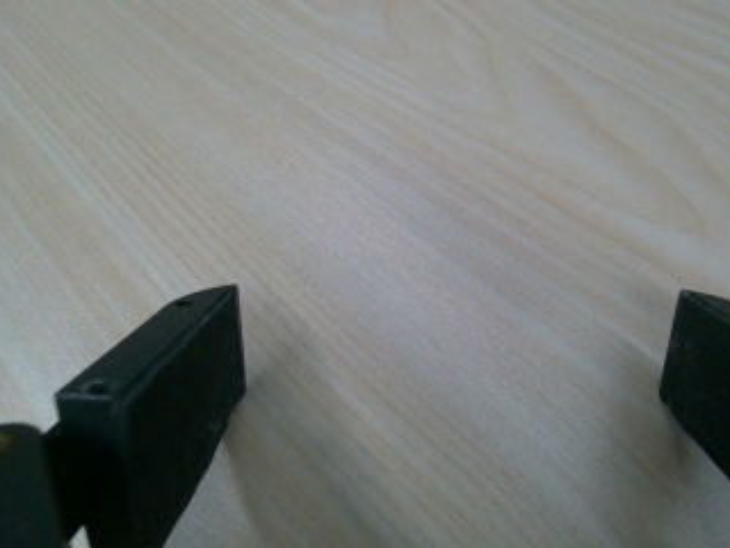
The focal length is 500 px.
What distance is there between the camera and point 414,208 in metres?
0.12

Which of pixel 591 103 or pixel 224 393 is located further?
pixel 591 103

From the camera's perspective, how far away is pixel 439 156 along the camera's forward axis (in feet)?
0.42

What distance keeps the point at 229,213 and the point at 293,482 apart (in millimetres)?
65

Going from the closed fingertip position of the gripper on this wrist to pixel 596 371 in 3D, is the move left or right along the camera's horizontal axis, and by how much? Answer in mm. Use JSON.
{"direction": "right", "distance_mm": 30}

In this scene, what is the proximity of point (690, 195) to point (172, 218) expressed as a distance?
0.13m

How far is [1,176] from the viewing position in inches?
5.28

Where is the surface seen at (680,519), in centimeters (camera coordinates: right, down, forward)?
(5.7, 4.4, 8.5)

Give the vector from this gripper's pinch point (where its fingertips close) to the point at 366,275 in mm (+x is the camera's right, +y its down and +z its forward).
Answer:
(-17, -6, 2)

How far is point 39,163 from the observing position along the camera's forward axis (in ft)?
0.44

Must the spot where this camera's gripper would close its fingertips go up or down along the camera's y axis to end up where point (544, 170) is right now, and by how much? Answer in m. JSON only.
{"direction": "up", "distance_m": 0.033}

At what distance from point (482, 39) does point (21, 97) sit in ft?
0.44

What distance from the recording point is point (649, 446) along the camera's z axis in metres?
0.09

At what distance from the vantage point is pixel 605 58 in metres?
0.14

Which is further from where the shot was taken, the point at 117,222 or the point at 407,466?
the point at 117,222

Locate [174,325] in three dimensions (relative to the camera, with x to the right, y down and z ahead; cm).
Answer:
(-2.7, 0.7, 7.3)

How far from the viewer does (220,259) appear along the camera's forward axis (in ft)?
0.39

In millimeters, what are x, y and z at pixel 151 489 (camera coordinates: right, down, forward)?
(-26, 26, 63)

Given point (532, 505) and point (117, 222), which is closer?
point (532, 505)

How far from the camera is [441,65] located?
0.14 meters

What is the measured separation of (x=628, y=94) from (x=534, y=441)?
0.335 feet

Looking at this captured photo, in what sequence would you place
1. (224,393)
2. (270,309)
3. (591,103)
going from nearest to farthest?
(224,393) < (270,309) < (591,103)

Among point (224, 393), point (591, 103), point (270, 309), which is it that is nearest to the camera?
point (224, 393)

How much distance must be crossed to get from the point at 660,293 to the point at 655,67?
0.249 ft

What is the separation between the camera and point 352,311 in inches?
4.30

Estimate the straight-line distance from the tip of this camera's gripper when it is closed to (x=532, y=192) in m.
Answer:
0.04
